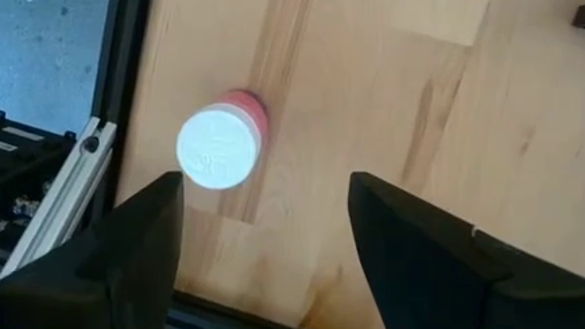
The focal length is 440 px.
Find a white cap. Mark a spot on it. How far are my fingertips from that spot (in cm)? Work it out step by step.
Where the fingertips would meet: pixel (275, 188), depth: about 10.9 cm
White cap: pixel (217, 136), depth: about 20.4 cm
Ahead = object depth - fingertip depth = 20.4 - 10.9 = 9.5 cm
Right of the fingertips: about -1.8 cm
Down from the fingertips: about -0.8 cm
Distance = sqrt(ahead^2 + right^2 + down^2) = sqrt(9.5^2 + (-1.8)^2 + (-0.8)^2) = 9.7 cm
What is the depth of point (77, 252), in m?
0.063
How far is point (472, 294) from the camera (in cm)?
6.5
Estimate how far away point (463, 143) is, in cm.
26.0
